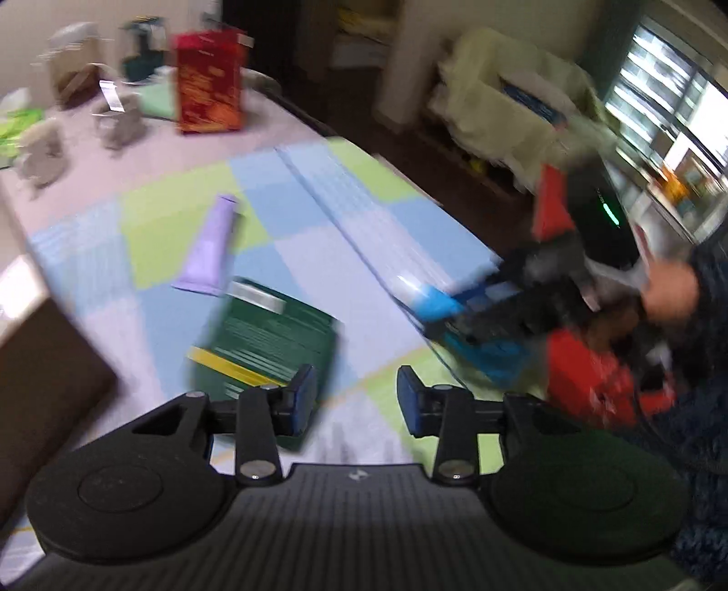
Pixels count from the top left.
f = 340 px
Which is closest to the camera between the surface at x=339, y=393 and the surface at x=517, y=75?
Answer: surface at x=339, y=393
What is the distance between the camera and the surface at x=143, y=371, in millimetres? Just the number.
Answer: 228
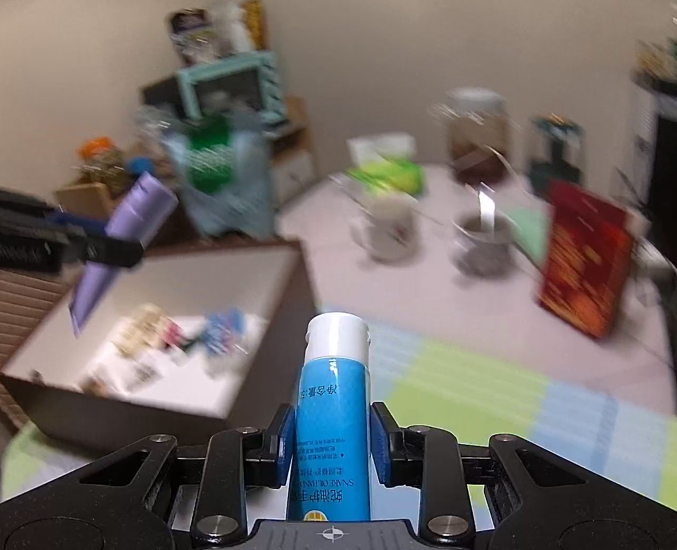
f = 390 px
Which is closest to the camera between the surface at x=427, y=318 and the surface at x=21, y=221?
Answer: surface at x=21, y=221
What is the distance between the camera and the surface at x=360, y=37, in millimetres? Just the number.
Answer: 1210
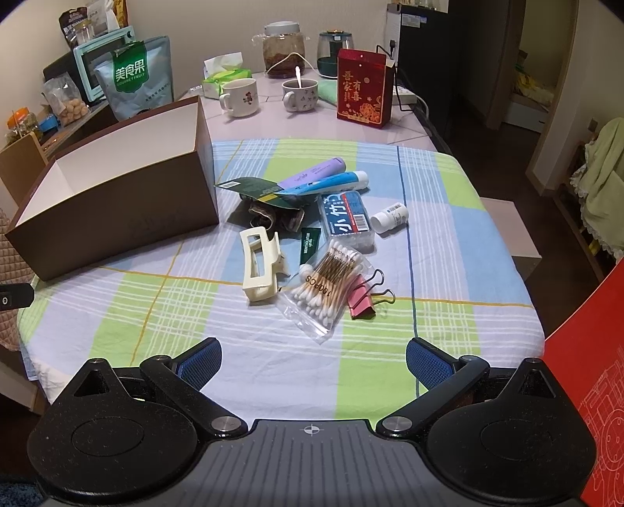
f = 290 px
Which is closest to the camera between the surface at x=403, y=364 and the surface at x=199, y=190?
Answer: surface at x=403, y=364
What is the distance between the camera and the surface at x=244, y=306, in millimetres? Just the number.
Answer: 310
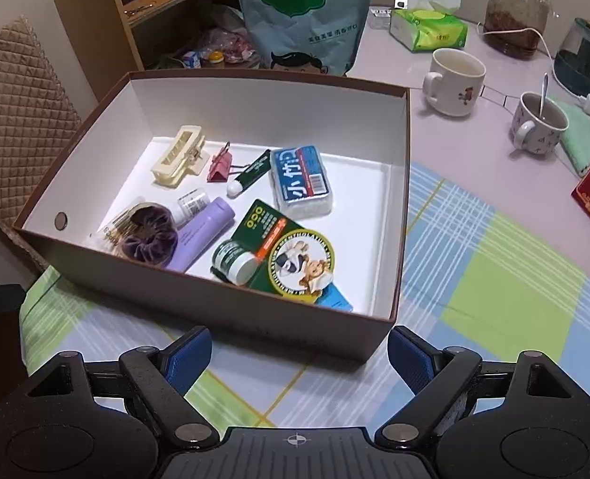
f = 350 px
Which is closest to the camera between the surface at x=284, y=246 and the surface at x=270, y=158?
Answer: surface at x=284, y=246
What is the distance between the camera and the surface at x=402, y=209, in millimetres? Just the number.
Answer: 260
